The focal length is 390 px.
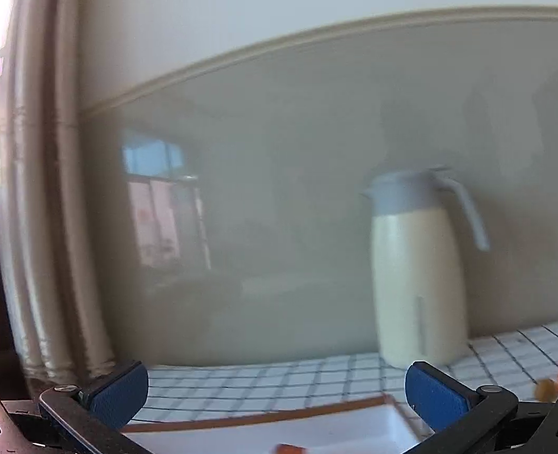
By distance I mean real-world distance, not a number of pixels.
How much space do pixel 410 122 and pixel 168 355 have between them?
62.3 centimetres

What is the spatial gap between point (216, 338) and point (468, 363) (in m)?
0.44

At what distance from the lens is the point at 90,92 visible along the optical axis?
79.2 cm

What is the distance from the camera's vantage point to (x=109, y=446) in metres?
0.06

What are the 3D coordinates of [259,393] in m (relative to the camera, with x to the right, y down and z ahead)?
(-0.028, 0.233, 0.516)

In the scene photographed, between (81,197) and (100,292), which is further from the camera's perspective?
(100,292)

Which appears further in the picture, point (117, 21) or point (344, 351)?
point (117, 21)

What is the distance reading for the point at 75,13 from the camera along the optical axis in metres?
0.73

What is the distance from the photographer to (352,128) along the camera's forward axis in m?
0.64

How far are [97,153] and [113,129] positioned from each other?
65 mm

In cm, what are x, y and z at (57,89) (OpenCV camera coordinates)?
(-45.7, -29.9, 69.1)

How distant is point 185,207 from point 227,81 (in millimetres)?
251

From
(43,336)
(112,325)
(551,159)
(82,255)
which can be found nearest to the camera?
(551,159)

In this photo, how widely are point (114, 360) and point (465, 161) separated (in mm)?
788

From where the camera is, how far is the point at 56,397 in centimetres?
8.2

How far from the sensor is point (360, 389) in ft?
1.55

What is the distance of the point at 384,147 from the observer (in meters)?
0.63

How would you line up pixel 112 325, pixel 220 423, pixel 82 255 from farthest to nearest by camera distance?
pixel 112 325 > pixel 82 255 > pixel 220 423

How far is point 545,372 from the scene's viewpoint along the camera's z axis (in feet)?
1.25

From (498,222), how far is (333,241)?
0.28m

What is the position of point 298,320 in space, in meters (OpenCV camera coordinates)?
(0.034, 0.160, 0.661)

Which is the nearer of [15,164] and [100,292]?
[15,164]

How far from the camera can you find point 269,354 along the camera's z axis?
67.3cm
